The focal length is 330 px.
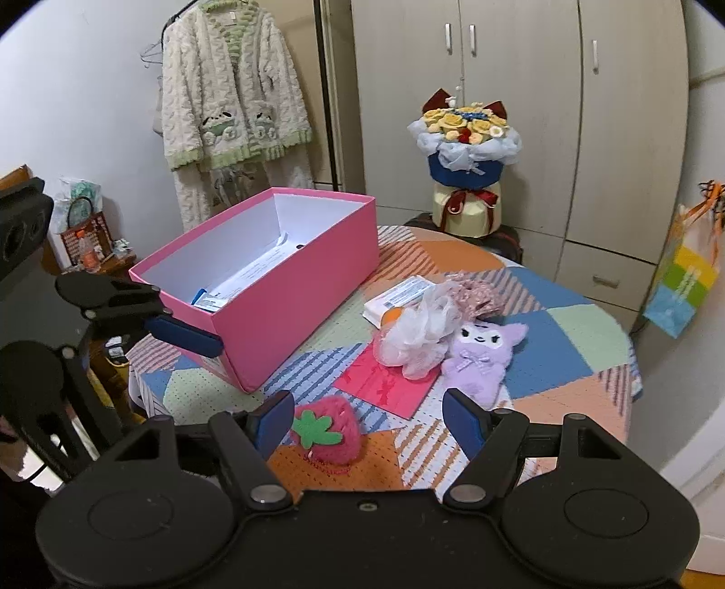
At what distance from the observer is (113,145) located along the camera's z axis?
1.042 metres

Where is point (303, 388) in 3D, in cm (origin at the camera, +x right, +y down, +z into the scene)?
(-6.5, 7.0, 33.6)

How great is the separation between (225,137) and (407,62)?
0.628 meters

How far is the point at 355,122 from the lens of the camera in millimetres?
1191

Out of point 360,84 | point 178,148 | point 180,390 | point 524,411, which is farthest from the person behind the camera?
point 360,84

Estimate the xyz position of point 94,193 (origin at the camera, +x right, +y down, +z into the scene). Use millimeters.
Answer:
(-1153, -535, 1008)

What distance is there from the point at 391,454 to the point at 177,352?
0.297m

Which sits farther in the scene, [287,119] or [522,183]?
[287,119]

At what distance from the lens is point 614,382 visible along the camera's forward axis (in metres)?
0.308

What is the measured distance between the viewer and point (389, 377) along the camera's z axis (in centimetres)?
33.5

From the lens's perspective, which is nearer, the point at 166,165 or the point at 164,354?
the point at 164,354

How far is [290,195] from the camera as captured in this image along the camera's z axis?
1.683ft

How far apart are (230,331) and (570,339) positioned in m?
0.384

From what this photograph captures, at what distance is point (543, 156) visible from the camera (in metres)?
0.799

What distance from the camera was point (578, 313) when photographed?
409 millimetres

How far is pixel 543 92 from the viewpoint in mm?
683

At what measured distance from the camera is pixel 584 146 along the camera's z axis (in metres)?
0.715

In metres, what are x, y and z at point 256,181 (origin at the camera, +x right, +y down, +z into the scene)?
(-0.522, -0.654, 1.440)

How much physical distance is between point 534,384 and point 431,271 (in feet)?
0.796

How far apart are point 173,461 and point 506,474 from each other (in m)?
0.073

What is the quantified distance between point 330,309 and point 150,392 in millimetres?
246

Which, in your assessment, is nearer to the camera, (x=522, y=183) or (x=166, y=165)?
(x=522, y=183)

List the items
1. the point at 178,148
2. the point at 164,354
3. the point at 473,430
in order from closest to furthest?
the point at 473,430
the point at 164,354
the point at 178,148
